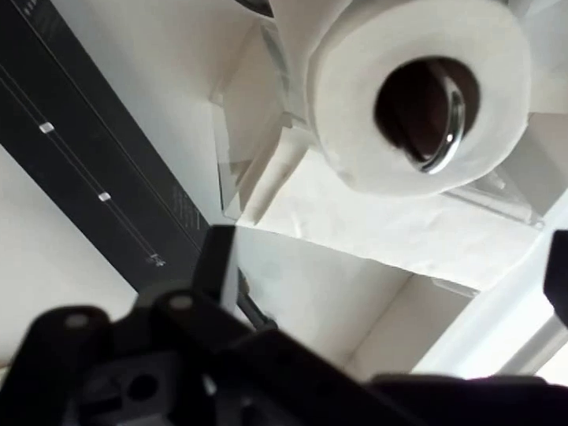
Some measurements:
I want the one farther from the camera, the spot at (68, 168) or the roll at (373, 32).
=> the spot at (68, 168)
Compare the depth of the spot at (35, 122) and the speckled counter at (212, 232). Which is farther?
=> I can't spot any speckled counter.
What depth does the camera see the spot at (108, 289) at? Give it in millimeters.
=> 703 mm
